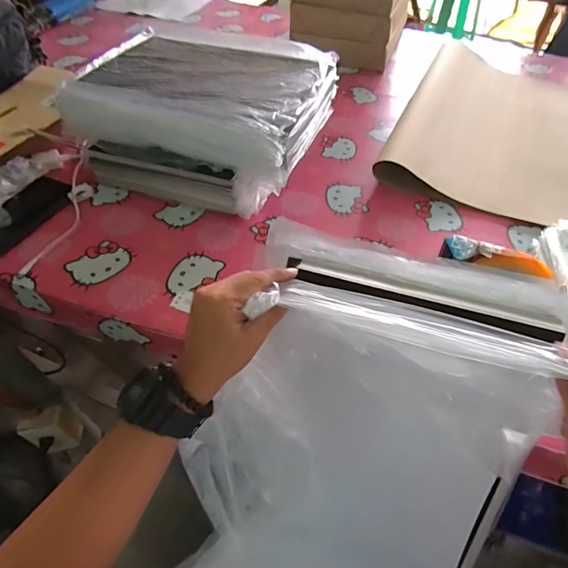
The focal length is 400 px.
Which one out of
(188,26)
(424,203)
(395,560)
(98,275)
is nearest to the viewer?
(395,560)

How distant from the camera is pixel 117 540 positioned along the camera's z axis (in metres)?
0.331

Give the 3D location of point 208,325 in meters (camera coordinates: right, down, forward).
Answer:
(-0.059, 0.033, 0.339)

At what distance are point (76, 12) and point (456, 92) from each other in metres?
1.095

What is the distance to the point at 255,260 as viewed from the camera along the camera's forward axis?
41.6cm

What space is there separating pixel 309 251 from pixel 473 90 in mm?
752

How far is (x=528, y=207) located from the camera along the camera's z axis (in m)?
0.653

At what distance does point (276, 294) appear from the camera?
1.132ft

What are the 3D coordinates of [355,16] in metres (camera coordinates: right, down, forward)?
(0.178, -0.648, 0.942)

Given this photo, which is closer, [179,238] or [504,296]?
[504,296]

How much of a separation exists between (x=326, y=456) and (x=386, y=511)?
0.082 m

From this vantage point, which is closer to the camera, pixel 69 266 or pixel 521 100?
pixel 69 266

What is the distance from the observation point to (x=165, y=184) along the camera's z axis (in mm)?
747

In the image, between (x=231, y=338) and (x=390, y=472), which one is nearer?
(x=231, y=338)

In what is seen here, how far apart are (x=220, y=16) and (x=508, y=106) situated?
0.924 meters

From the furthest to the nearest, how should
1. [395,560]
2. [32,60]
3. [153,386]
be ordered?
[32,60], [395,560], [153,386]

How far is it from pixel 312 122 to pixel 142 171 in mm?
309

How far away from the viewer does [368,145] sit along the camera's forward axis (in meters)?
0.789

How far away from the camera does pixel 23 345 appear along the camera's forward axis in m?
1.462

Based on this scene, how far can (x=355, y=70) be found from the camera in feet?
3.287

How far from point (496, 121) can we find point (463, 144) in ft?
0.439

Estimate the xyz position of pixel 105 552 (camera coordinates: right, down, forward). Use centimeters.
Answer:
(-13.2, 20.3, 32.6)

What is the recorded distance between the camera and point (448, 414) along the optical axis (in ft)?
1.028
